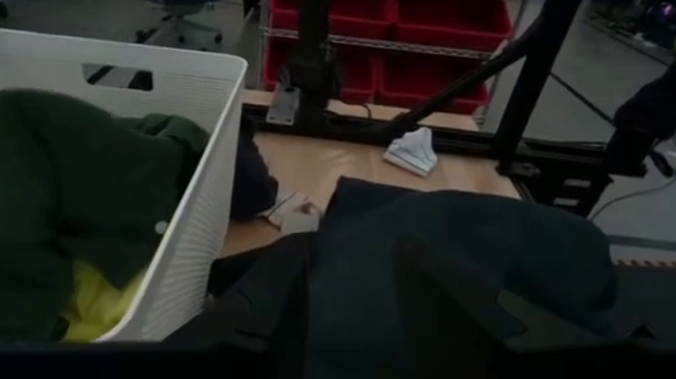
the yellow cloth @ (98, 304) depth (from camera) (cm): 33.2
the yellow cloth vert. offset from the tool axis, wrist cam (cm): down: 15.1
measured fingertip distance to the forest green garment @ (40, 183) (cm): 28.2
left or right from the gripper to the yellow cloth: left
